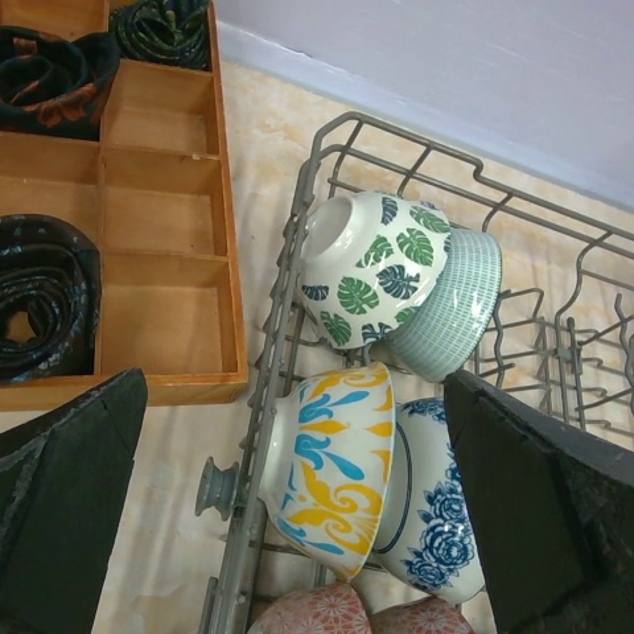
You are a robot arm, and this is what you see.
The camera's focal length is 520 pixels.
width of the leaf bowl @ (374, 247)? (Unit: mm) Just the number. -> 85
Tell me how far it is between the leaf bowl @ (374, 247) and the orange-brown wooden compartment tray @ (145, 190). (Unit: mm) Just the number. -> 192
